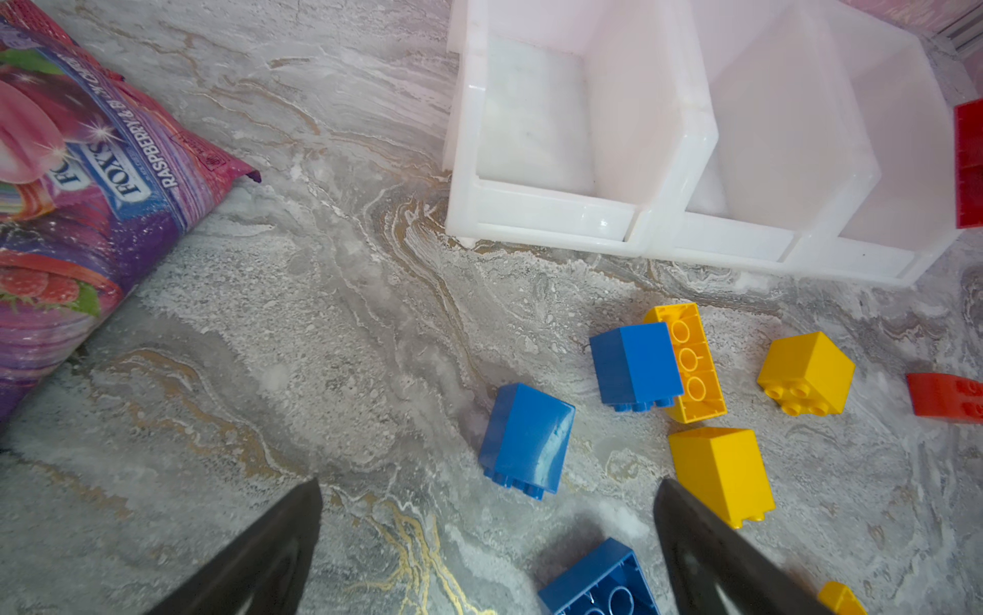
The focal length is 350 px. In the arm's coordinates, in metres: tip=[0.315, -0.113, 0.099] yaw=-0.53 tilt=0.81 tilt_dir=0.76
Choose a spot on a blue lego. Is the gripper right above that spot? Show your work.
Blue lego: at (527, 436)
Spot straight below the gripper: (439, 460)
Error right in the picture ≈ 0.035 m
Error up in the picture ≈ 0.011 m
Picture right, in the arm's axes = (cos(yaw), sin(yaw)) = (cos(-0.53), sin(-0.53)) = (0.863, -0.506)
Picture up, in the arm's axes = (-sin(yaw), cos(yaw)) = (0.506, 0.863)
Move = error right × picture right + error up × picture up = 0.035 × (0.863, -0.506) + 0.011 × (0.506, 0.863) = (0.036, -0.008) m
New position = tip + move = (0.315, -0.113) + (0.036, -0.008) = (0.351, -0.121) m
Length of the move = √(0.036² + (-0.008)²) = 0.037 m
Lined up (within 0.02 m)? 0.037 ≥ 0.02, so no
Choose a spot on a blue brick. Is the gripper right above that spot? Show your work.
Blue brick: at (602, 588)
Spot straight below the gripper: (439, 460)
Error right in the picture ≈ 0.078 m
Error up in the picture ≈ -0.055 m
Picture right, in the arm's axes = (cos(yaw), sin(yaw)) = (cos(-0.53), sin(-0.53)) = (0.863, -0.506)
Picture up, in the arm's axes = (-sin(yaw), cos(yaw)) = (0.506, 0.863)
Move = error right × picture right + error up × picture up = 0.078 × (0.863, -0.506) + (-0.055) × (0.506, 0.863) = (0.039, -0.087) m
New position = tip + move = (0.315, -0.113) + (0.039, -0.087) = (0.354, -0.200) m
Length of the move = √(0.039² + (-0.087)²) = 0.095 m
Lined up (within 0.02 m)? 0.095 ≥ 0.02, so no
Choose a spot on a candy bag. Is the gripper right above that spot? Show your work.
Candy bag: at (110, 180)
Spot straight below the gripper: (439, 460)
Error right in the picture ≈ -0.147 m
Error up in the picture ≈ 0.108 m
Picture right, in the arm's axes = (cos(yaw), sin(yaw)) = (cos(-0.53), sin(-0.53)) = (0.863, -0.506)
Picture up, in the arm's axes = (-sin(yaw), cos(yaw)) = (0.506, 0.863)
Move = error right × picture right + error up × picture up = -0.147 × (0.863, -0.506) + 0.108 × (0.506, 0.863) = (-0.072, 0.168) m
New position = tip + move = (0.315, -0.113) + (-0.072, 0.168) = (0.243, 0.055) m
Length of the move = √((-0.072)² + 0.168²) = 0.183 m
Lined up (within 0.02 m)? 0.183 ≥ 0.02, so no
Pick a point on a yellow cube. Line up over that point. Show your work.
Yellow cube: at (807, 372)
Spot straight below the gripper: (439, 460)
Error right in the picture ≈ 0.223 m
Error up in the picture ≈ 0.044 m
Picture right, in the arm's axes = (cos(yaw), sin(yaw)) = (cos(-0.53), sin(-0.53)) = (0.863, -0.506)
Picture up, in the arm's axes = (-sin(yaw), cos(yaw)) = (0.506, 0.863)
Move = error right × picture right + error up × picture up = 0.223 × (0.863, -0.506) + 0.044 × (0.506, 0.863) = (0.215, -0.075) m
New position = tip + move = (0.315, -0.113) + (0.215, -0.075) = (0.530, -0.188) m
Length of the move = √(0.215² + (-0.075)²) = 0.228 m
Lined up to begin with (within 0.02 m)? 0.228 ≥ 0.02, so no
